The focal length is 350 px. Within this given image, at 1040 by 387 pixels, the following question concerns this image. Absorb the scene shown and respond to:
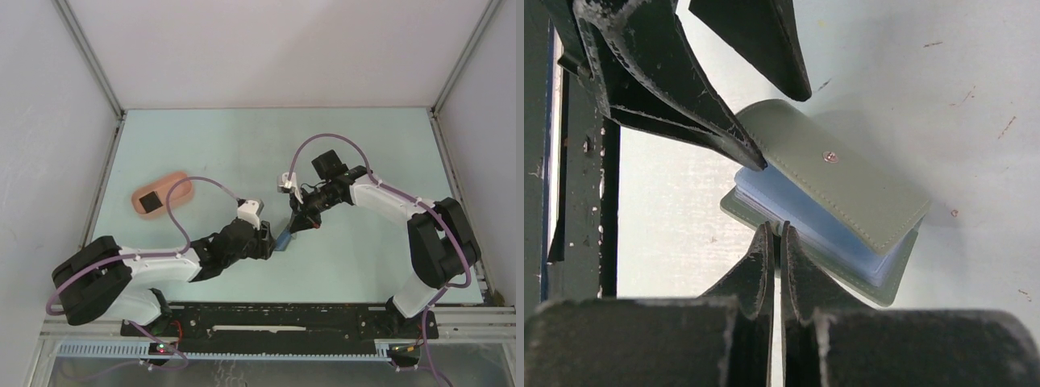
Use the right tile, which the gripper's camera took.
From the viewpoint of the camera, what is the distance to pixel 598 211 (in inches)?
11.19

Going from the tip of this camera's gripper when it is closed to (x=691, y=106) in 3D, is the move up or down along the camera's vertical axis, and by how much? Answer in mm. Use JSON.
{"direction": "up", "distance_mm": 50}

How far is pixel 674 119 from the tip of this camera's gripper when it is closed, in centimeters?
7.0

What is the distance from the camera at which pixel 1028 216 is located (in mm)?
196

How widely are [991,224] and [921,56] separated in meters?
0.111

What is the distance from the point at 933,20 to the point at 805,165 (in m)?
0.132

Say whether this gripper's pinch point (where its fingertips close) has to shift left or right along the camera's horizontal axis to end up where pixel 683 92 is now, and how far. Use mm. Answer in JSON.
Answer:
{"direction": "left", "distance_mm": 34}

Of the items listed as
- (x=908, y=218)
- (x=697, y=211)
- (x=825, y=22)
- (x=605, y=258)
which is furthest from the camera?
(x=605, y=258)

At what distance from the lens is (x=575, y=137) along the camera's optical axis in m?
0.295

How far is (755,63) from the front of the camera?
188mm

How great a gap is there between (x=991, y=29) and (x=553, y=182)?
348 millimetres

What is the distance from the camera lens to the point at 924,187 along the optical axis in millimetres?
213

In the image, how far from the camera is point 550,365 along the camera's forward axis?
2.9 centimetres

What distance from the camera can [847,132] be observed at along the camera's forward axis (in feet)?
0.748

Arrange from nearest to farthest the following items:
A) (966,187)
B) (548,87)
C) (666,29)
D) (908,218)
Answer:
(666,29) → (908,218) → (966,187) → (548,87)

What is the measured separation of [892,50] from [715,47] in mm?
128

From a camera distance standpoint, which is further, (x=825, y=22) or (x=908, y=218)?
(x=825, y=22)

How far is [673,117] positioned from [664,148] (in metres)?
0.119

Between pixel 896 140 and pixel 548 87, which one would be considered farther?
pixel 548 87

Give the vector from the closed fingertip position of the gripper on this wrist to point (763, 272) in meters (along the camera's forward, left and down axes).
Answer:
(-0.057, 0.003, 0.004)

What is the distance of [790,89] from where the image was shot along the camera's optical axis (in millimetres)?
192

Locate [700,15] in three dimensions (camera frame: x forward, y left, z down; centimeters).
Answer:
(18.0, 4.2, -9.3)

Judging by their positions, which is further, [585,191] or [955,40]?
[585,191]

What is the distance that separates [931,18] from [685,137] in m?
0.168

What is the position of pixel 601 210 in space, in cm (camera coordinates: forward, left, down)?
(28.4, 14.8, 1.4)

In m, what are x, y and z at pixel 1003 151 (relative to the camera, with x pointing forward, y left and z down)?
(0.201, -0.129, -0.025)

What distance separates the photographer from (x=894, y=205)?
0.544 feet
